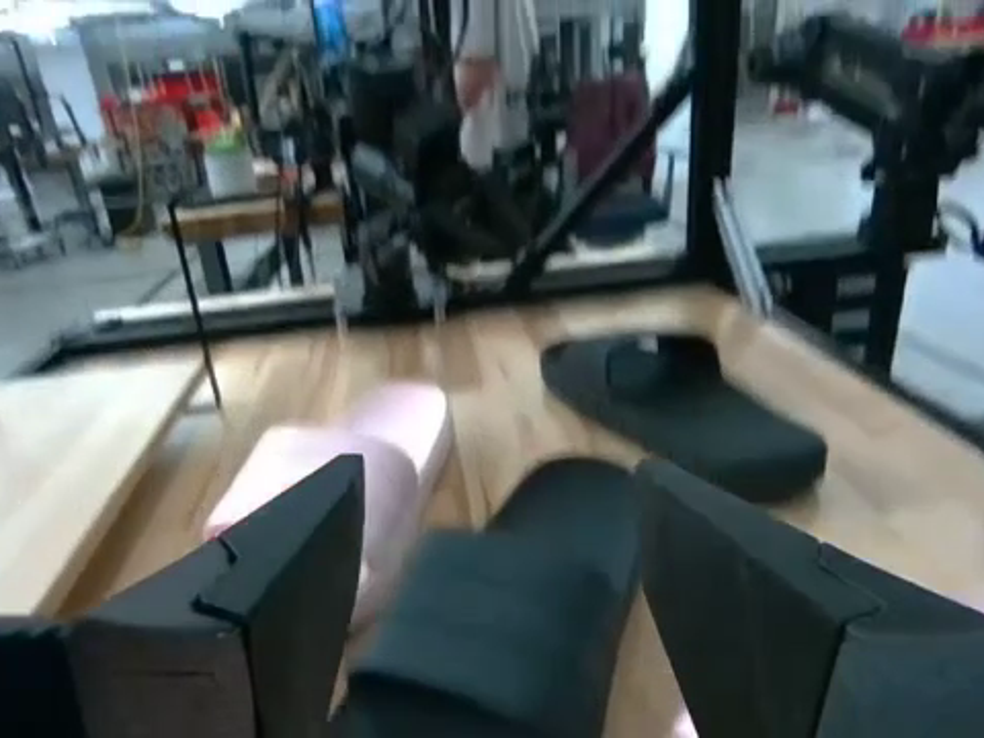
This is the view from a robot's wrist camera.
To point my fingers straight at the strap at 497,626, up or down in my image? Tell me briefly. Down, as the camera sees it.
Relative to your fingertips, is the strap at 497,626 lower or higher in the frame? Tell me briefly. In the frame, the strap at 497,626 appears lower than the fingertips.
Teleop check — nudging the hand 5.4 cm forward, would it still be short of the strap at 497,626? yes
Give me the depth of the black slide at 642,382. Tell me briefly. Maybe 47.3 cm.
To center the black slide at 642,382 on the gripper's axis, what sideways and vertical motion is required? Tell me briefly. Shift 12.6 cm to the right and 11.1 cm down.
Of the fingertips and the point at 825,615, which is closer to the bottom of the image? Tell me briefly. The point at 825,615 is nearer the bottom of the image than the fingertips.
